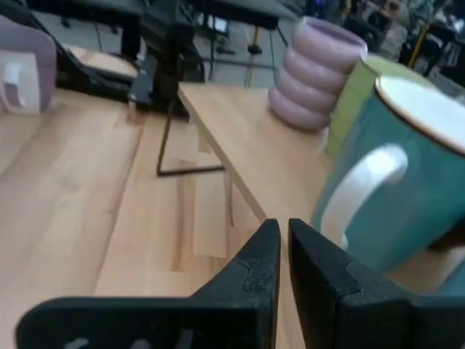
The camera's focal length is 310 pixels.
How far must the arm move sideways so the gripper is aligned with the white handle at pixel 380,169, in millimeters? 53 mm to the right or so.
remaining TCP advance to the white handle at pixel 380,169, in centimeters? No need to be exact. The white handle at pixel 380,169: 5 cm.
